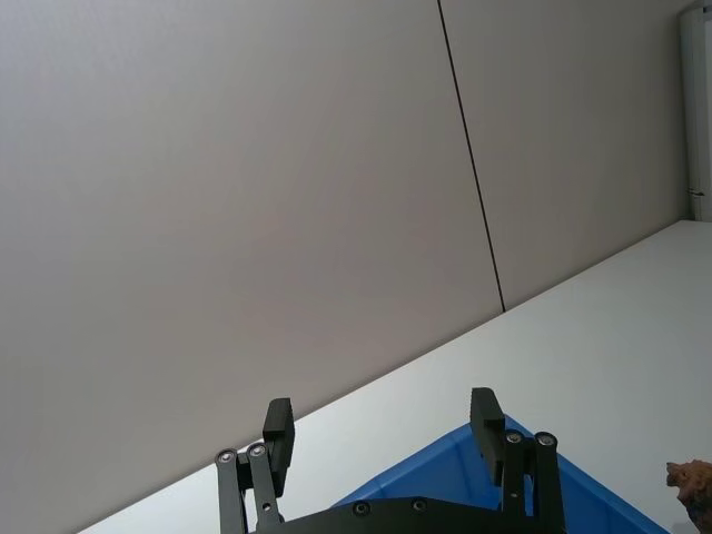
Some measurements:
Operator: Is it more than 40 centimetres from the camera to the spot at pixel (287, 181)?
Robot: Yep.
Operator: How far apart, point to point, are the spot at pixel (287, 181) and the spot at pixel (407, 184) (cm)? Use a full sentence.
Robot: Measured in 3D, the distance from the spot at pixel (287, 181) to the spot at pixel (407, 184) is 16.3 centimetres.
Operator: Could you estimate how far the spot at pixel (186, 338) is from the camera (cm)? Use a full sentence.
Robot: The camera is separated from the spot at pixel (186, 338) by 51.3 centimetres.
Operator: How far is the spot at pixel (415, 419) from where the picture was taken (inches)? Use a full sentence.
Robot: From the viewpoint of this photo, the spot at pixel (415, 419) is 20.5 inches away.
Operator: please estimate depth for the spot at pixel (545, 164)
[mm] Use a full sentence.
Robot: Looking through the camera, the spot at pixel (545, 164) is about 671 millimetres away.
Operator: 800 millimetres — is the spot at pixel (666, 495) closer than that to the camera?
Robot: Yep.
